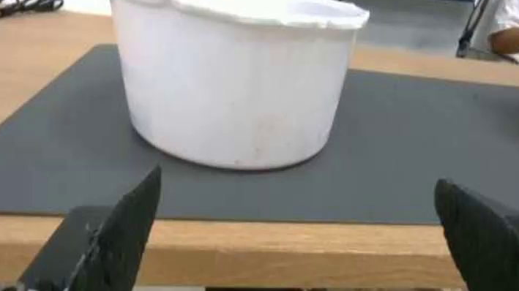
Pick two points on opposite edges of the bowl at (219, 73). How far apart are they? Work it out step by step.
True span: about 18.3 cm
Edges: (120, 61), (342, 88)
Apparent span = sqrt((342 - 120)^2 + (88 - 61)^2) = 224 px
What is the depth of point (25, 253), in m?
0.213
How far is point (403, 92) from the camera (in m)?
0.557
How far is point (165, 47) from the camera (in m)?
0.251
